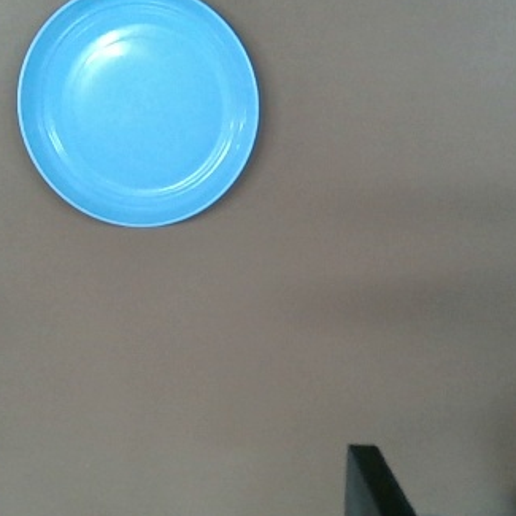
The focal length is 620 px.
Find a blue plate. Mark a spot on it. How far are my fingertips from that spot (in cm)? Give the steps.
Where the fingertips would meet: at (171, 459), depth ≈ 16.4 cm
Blue plate: at (138, 86), depth ≈ 51.6 cm
Ahead = object depth - fingertip depth = 51.6 - 16.4 = 35.2 cm
Right of the fingertips ≈ -5.1 cm
Down from the fingertips ≈ -18.5 cm
Straight-line distance = √(ahead² + right² + down²) = √(35.2² + (-5.1)² + (-18.5)²) = 40.1 cm
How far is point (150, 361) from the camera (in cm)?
58.3
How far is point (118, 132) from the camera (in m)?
0.525
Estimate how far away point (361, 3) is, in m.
0.502
